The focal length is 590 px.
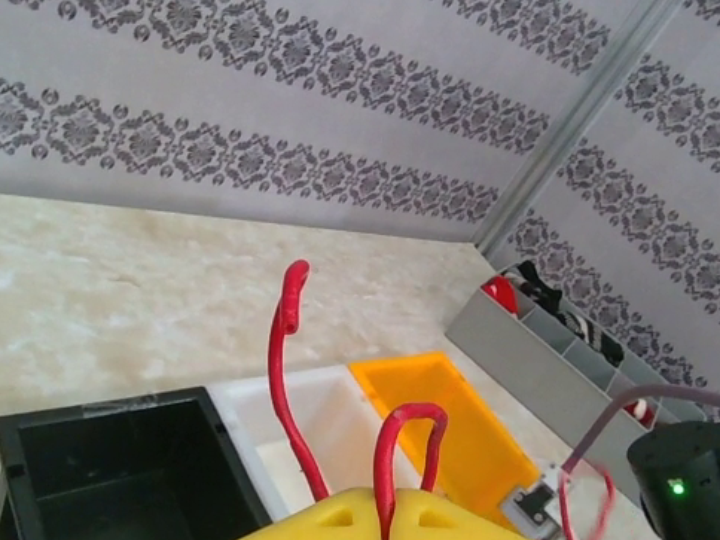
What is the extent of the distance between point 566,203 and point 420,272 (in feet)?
0.871

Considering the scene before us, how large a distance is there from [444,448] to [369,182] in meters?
0.385

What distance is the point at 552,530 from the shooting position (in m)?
0.379

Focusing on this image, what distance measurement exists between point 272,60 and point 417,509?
0.588 metres

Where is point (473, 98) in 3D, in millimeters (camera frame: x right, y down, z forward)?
(150, -224, 778)

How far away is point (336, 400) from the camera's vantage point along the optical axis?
469 mm

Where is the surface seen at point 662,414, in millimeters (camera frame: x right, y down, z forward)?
(353, 168, 658)

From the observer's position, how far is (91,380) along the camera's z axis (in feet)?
1.433

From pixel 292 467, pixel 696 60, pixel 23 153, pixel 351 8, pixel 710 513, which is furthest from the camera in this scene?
pixel 696 60

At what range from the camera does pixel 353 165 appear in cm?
75.4

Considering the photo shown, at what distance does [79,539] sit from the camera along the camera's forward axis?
34.3 centimetres

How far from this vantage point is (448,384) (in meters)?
0.533

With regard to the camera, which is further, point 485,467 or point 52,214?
point 52,214

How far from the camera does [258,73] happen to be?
61.0 centimetres

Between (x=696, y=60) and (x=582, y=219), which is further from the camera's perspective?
(x=582, y=219)

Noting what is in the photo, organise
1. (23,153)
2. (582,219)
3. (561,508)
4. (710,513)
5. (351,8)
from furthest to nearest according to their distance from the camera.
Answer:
(582,219) → (351,8) → (23,153) → (561,508) → (710,513)

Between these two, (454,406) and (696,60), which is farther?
(696,60)

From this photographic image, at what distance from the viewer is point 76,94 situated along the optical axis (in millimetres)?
537

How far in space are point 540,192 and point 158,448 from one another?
0.724 m

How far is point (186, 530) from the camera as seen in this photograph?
377 mm

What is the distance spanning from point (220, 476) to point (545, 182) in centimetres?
73.0

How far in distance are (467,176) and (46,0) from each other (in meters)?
0.574

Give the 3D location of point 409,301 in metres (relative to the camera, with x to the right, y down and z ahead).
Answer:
(0.064, 0.040, 0.747)
